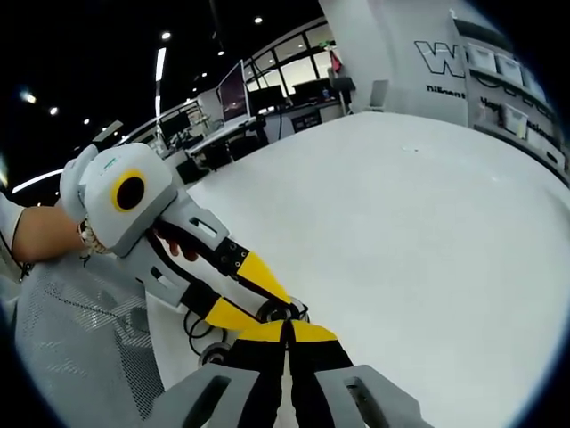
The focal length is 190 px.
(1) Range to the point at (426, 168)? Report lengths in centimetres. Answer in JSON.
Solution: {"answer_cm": 27}
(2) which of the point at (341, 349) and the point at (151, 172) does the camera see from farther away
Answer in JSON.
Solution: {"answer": "point at (151, 172)"}
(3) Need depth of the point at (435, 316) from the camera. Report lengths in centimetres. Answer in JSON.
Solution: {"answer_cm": 11}
